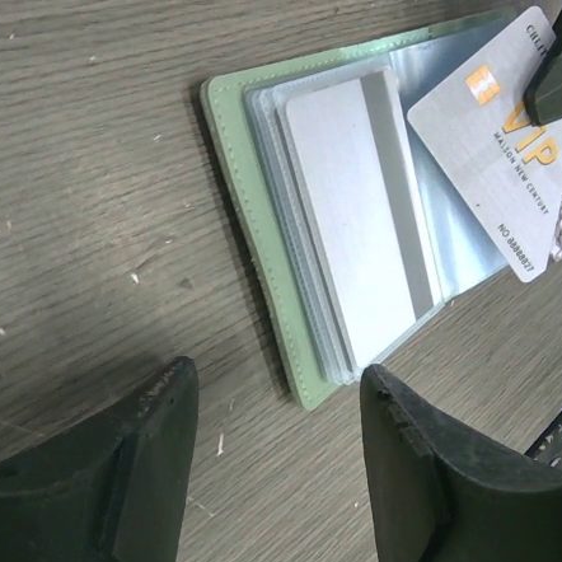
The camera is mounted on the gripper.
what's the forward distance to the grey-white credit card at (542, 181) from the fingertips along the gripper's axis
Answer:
82 mm.
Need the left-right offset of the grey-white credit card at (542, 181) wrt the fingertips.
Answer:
Right by 96 mm.
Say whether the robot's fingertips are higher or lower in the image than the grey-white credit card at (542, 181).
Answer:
Lower.
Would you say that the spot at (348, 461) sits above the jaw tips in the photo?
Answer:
No.
